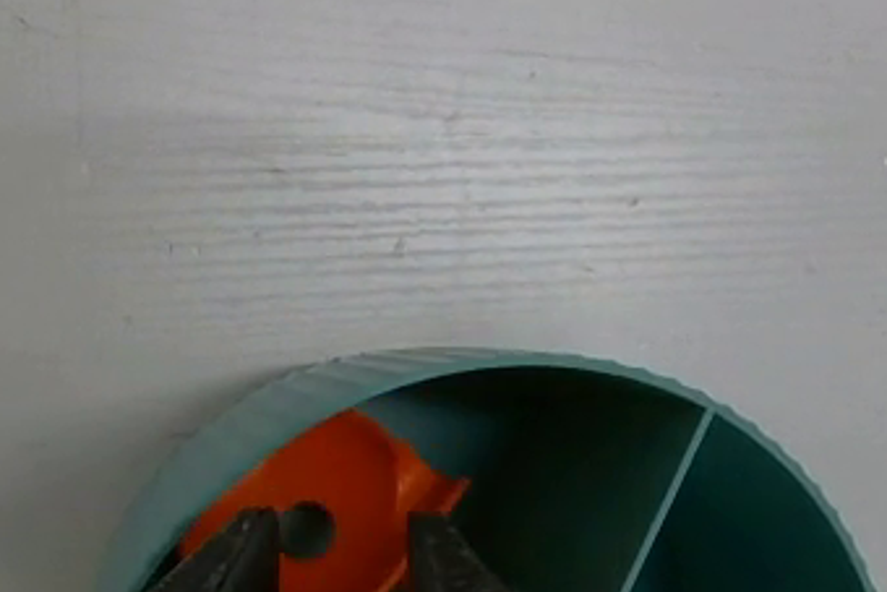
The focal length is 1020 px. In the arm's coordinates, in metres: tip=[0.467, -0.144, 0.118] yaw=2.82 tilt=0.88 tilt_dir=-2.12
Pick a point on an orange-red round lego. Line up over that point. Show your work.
Orange-red round lego: pixel (343, 483)
Where the gripper would land: (286, 500)
Error right in the picture ≈ 0.011 m
Error up in the picture ≈ 0.003 m
Picture right, in the arm's axes = (cos(yaw), sin(yaw)) = (cos(2.82), sin(2.82)) = (-0.949, 0.316)
Picture up, in the arm's axes = (-sin(yaw), cos(yaw)) = (-0.316, -0.949)
Move = error right × picture right + error up × picture up = 0.011 × (-0.949, 0.316) + 0.003 × (-0.316, -0.949) = (-0.011, 0.001) m
Target = tip + move = (0.467, -0.144) + (-0.011, 0.001) = (0.456, -0.143) m
Length of the move = √((-0.011)² + 0.001²) = 0.011 m
Already lined up (within 0.02 m)? 0.011 < 0.02, so yes
